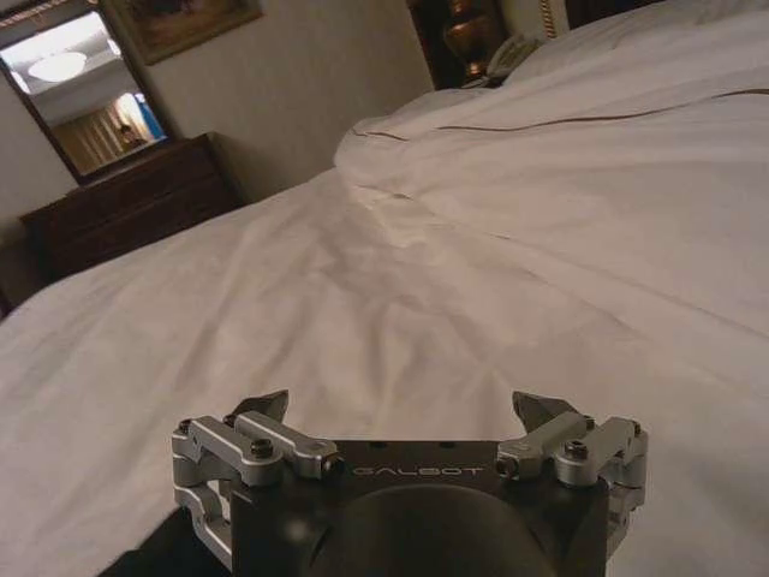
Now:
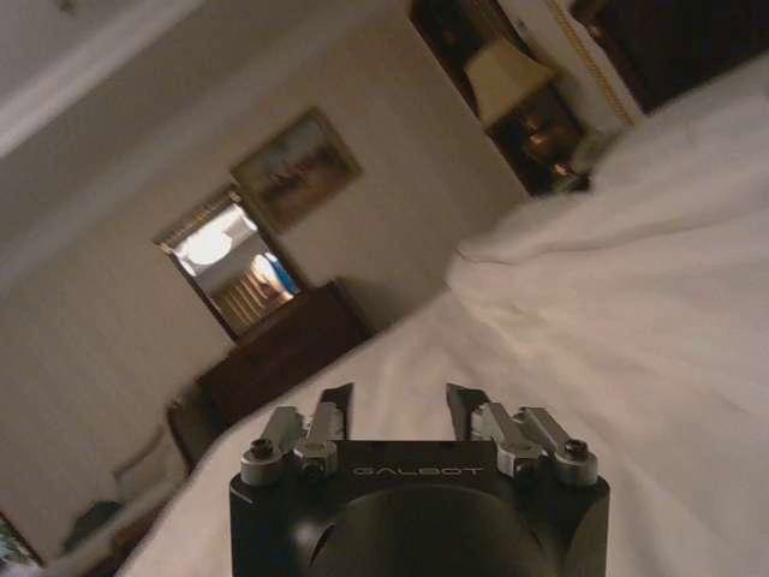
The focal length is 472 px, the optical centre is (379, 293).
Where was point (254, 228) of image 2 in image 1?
[117, 52]
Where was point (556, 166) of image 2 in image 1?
[471, 63]
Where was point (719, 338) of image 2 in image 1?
[632, 246]
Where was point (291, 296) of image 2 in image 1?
[155, 141]
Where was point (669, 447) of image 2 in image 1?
[543, 362]
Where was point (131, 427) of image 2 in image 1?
out of view
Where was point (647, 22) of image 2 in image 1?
out of view
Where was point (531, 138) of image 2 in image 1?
[453, 23]
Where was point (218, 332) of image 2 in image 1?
[58, 168]
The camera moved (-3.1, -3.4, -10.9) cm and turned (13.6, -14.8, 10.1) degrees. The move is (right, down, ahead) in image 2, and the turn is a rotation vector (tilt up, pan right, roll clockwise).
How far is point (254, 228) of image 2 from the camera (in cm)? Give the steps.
In image 1: (117, 52)
Lens distortion: small
Corrected for the turn = (117, 52) rotated by (-13.6, 14.8, -10.1) degrees = (250, 227)
Parallax in x = 250 - 254 = -4 px, too small to triangulate
Depth by eye: about 344.6 cm
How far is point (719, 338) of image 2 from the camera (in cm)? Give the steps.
In image 1: (632, 246)
Lens distortion: small
Corrected for the turn = (632, 246) rotated by (-13.6, 14.8, -10.1) degrees = (810, 296)
Parallax in x = 810 - 719 = 91 px
Pixels from centre = 810 - 379 = 431 px
Depth = (focal length * move right - pixels from centre * move ahead) / parallax = (472 * (-3.1) - 431 * (-10.9)) / 91 = (-1463.2 - (-4697.9)) / 91 = 3234.7 / 91 = 35.5 cm
